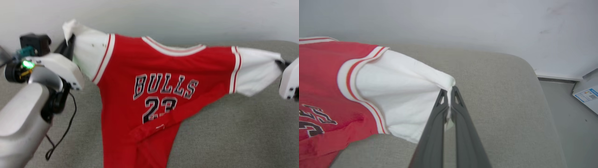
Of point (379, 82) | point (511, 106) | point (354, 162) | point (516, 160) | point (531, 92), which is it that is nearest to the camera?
point (379, 82)

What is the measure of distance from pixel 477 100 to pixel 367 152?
0.271m

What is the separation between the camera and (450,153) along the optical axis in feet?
0.773

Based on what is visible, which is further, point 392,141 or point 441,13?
point 441,13

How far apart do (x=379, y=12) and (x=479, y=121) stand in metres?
0.548

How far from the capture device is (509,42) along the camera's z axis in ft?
1.732

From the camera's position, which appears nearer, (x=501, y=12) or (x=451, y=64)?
(x=451, y=64)

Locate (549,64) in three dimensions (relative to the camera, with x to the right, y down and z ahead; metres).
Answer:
(0.583, -0.108, 0.632)

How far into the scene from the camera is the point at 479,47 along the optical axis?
1.860 ft

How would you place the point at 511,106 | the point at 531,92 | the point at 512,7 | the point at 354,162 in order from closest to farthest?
1. the point at 354,162
2. the point at 511,106
3. the point at 531,92
4. the point at 512,7

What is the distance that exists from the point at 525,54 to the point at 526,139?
475 mm

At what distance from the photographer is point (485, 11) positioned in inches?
16.64

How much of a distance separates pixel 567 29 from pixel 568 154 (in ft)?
2.054

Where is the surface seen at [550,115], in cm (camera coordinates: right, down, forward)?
(28.8, 9.1, 30.8)

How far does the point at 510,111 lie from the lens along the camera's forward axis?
0.968 feet

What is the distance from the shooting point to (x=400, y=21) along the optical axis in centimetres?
47.9

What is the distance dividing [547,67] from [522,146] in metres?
0.630

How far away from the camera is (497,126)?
273mm

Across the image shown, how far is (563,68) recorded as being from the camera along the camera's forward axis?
661mm

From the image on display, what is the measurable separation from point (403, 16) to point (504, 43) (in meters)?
0.462

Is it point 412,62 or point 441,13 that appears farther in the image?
point 441,13

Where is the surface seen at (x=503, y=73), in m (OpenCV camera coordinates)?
(0.173, -0.029, 0.357)

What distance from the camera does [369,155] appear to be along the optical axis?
0.223m
